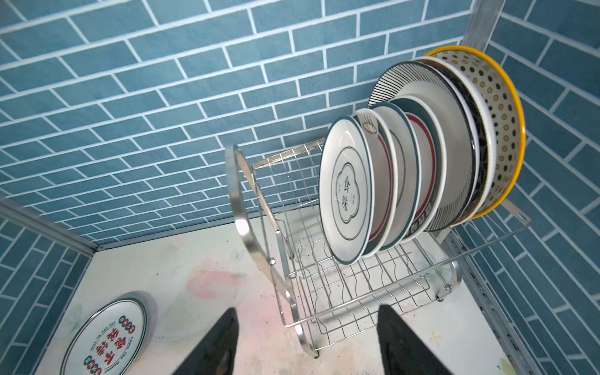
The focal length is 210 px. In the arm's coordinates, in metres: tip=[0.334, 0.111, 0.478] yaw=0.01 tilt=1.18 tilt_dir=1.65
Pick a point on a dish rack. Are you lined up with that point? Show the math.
Dish rack: pixel (240, 207)
Where the gripper would land, going straight down: (338, 373)
Error right in the image ≈ -0.080 m
Error up in the image ≈ 0.113 m
Image right, in the arm's axes = (cos(yaw), sin(yaw)) = (cos(0.01), sin(0.01)) = (1.000, 0.010)
Image up, in the arm's axes = (-sin(yaw), cos(yaw)) = (-0.010, 1.000)
Move = error right × image right + error up × image up = -0.080 × (1.000, 0.010) + 0.113 × (-0.010, 1.000) = (-0.081, 0.112) m
New position = tip + move = (0.334, 0.111) + (-0.081, 0.112) = (0.253, 0.223) m
Distance to move = √((-0.081)² + 0.112²) = 0.138 m
Lined up (within 0.02 m)? 0.138 ≥ 0.02, so no
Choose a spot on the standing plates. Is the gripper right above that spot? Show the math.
Standing plates: pixel (389, 182)
Where the gripper would land, going straight down: (338, 373)
Error right in the image ≈ 0.082 m
Error up in the image ≈ 0.140 m
Image right, in the arm's axes = (cos(yaw), sin(yaw)) = (cos(0.01), sin(0.01)) = (1.000, 0.010)
Image up, in the arm's axes = (-sin(yaw), cos(yaw)) = (-0.010, 1.000)
Move = error right × image right + error up × image up = 0.082 × (1.000, 0.010) + 0.140 × (-0.010, 1.000) = (0.081, 0.141) m
New position = tip + move = (0.334, 0.111) + (0.081, 0.141) = (0.415, 0.252) m
Distance to move = √(0.081² + 0.141²) = 0.163 m
Lined up (within 0.02 m)? 0.163 ≥ 0.02, so no
